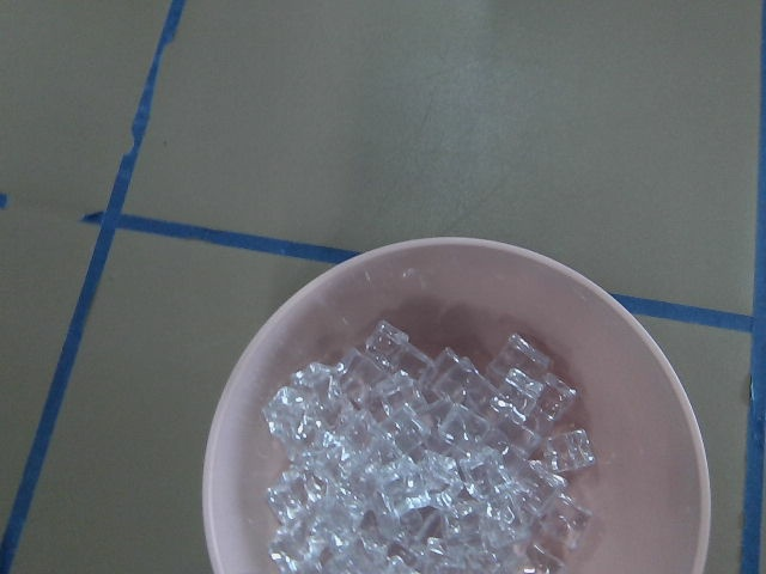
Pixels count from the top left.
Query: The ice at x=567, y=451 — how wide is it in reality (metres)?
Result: Around 0.026 m across.
